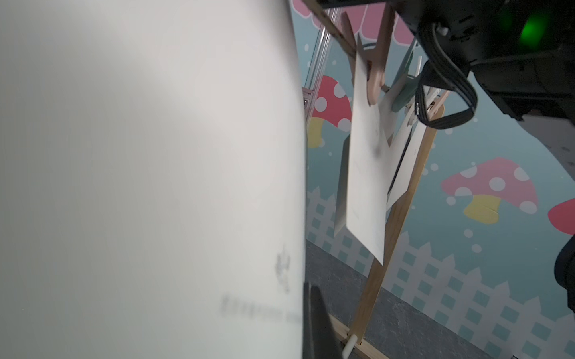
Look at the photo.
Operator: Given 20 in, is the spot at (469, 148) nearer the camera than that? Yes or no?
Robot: No
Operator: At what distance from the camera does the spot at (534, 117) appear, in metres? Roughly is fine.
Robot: 0.20 m
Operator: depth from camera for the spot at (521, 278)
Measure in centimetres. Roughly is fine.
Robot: 64 cm
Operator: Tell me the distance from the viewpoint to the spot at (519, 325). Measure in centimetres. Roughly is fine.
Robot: 65 cm
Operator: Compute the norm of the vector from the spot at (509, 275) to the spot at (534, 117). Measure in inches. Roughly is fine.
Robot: 24 in
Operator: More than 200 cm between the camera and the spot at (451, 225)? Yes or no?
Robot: No
